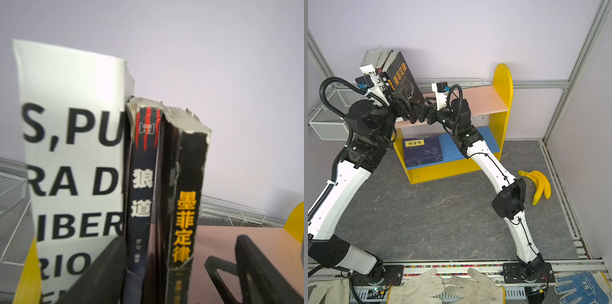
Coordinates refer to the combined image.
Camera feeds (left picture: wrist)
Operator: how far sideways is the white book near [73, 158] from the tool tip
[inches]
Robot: 1.6 left
